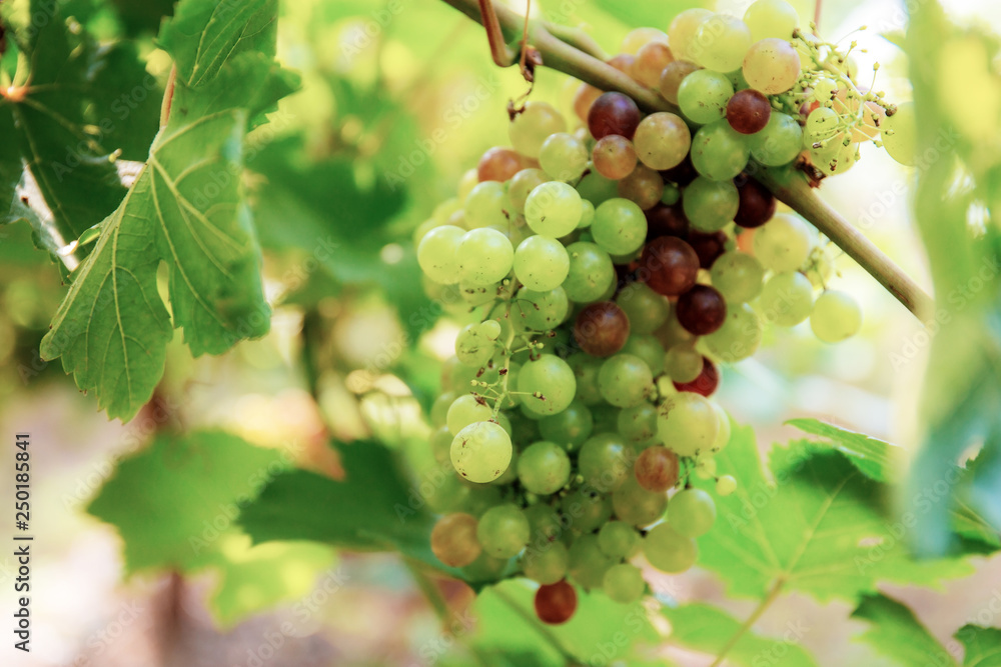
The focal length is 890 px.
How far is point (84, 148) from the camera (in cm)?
25.6
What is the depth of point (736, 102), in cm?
21.0
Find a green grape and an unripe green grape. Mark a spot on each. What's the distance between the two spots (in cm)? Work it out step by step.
Green grape: at (901, 134), depth: about 19.9 cm
Unripe green grape: at (688, 423), depth: about 22.9 cm
Offset across the image: about 8.0 cm
Depth offset = 22.9 - 19.9 = 3.0 cm
Total distance = sqrt(offset across the image^2 + depth offset^2) = sqrt(8.0^2 + 3.0^2) = 8.5 cm
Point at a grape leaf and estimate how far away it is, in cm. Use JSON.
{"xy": [809, 526], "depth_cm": 28.1}
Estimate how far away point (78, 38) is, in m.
0.261
